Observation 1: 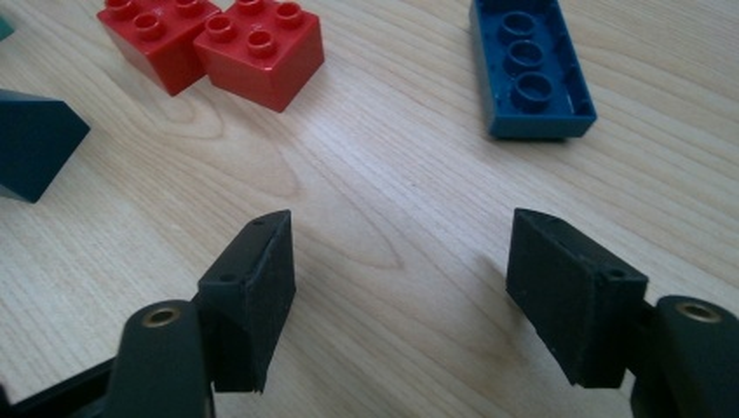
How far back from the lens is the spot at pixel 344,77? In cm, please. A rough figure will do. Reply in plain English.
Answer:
The distance from the camera to the spot at pixel 344,77 is 14 cm.
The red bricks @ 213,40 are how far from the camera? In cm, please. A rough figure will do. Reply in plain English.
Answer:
The estimated depth of the red bricks @ 213,40 from the camera is 12 cm.
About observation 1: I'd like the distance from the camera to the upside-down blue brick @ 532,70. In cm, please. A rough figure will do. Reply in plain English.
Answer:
The distance between the lens and the upside-down blue brick @ 532,70 is 13 cm.
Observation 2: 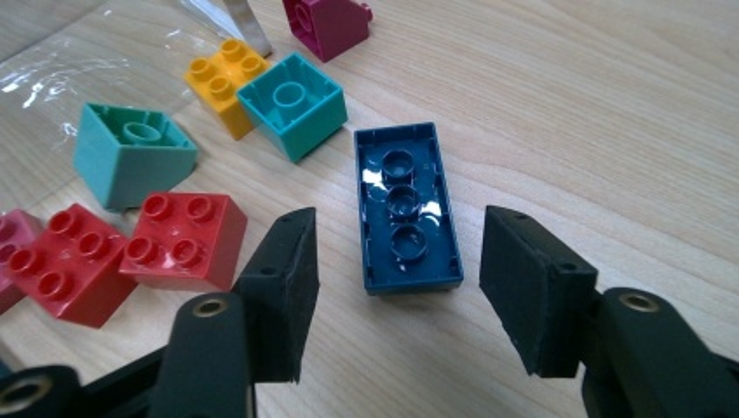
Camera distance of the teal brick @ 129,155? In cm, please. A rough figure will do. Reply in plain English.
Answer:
Measured from the camera, the teal brick @ 129,155 is 14 cm away.
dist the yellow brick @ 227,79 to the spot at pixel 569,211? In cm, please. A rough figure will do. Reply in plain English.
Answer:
The straight-line distance between the yellow brick @ 227,79 and the spot at pixel 569,211 is 14 cm.
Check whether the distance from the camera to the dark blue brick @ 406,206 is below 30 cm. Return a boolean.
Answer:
True
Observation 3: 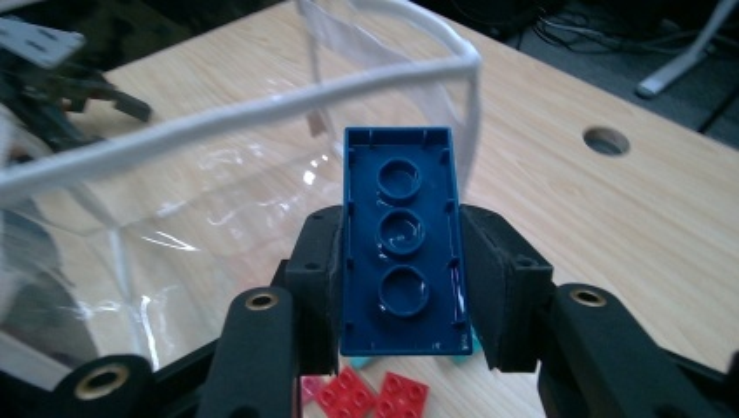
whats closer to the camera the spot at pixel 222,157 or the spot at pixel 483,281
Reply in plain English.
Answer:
Comparing the spot at pixel 222,157 and the spot at pixel 483,281, the smaller distance from the camera belongs to the spot at pixel 483,281.
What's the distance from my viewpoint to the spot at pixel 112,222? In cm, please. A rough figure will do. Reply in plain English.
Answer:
In this image, the depth of the spot at pixel 112,222 is roughly 37 cm.
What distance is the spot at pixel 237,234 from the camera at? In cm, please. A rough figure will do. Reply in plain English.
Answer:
Seen from the camera, the spot at pixel 237,234 lies at a depth of 36 cm.
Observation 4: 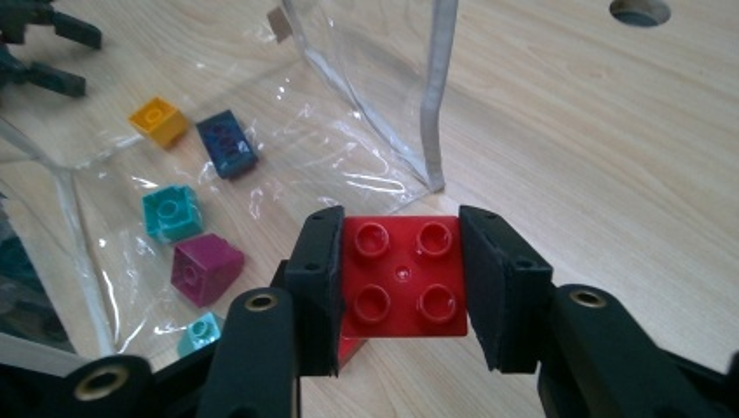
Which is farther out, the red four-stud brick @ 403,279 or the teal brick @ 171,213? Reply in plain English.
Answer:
Seen from the camera, of the red four-stud brick @ 403,279 and the teal brick @ 171,213 the further one is the teal brick.
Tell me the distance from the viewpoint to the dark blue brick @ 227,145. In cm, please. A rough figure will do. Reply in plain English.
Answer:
Relative to the camera, the dark blue brick @ 227,145 sits at a depth of 30 cm.
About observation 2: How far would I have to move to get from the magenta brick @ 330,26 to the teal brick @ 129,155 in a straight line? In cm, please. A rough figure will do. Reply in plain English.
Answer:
The actual distance between the magenta brick @ 330,26 and the teal brick @ 129,155 is close to 10 cm.
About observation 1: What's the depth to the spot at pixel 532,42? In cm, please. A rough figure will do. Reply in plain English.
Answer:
The camera's distance to the spot at pixel 532,42 comes out to 13 cm.
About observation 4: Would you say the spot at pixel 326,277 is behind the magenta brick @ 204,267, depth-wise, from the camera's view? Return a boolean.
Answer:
False
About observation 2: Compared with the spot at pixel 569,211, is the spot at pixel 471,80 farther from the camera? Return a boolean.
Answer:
True
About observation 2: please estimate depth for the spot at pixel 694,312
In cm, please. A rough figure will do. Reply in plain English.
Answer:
The camera's distance to the spot at pixel 694,312 comes out to 12 cm.
